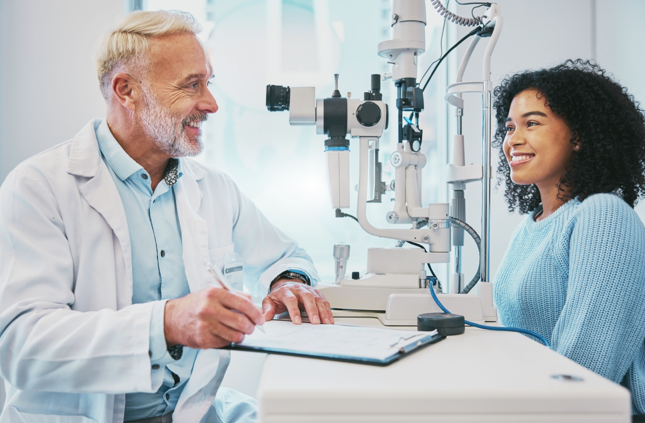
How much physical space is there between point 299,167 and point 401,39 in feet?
3.47

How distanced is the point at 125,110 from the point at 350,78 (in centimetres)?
128

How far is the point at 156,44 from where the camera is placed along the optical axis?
120cm

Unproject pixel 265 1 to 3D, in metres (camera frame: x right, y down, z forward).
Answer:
(-0.27, -0.99, 2.20)

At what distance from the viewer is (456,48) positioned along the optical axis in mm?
2158

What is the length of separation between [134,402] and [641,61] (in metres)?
2.09

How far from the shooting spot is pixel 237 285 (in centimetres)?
132

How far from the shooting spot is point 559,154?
125cm

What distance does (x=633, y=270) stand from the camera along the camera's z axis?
0.97m

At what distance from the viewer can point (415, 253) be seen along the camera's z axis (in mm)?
1142

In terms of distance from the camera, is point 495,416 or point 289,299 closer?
point 495,416

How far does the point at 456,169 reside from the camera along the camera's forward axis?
1.23 m

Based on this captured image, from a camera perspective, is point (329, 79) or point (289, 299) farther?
point (329, 79)

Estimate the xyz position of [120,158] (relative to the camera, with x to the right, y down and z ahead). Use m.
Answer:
(-0.50, -0.13, 1.14)

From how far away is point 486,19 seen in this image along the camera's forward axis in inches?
47.2

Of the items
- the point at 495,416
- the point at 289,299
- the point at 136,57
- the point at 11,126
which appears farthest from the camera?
the point at 11,126

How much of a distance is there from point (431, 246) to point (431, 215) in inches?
3.1

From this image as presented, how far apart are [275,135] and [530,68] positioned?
1.20 meters

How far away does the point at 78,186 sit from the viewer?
1.04 metres

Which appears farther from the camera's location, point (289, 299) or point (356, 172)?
point (356, 172)

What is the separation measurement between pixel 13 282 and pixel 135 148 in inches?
19.0

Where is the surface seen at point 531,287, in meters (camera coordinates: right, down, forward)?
(0.51, 0.19, 1.15)

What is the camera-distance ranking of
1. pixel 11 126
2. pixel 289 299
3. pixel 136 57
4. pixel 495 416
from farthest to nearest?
1. pixel 11 126
2. pixel 136 57
3. pixel 289 299
4. pixel 495 416
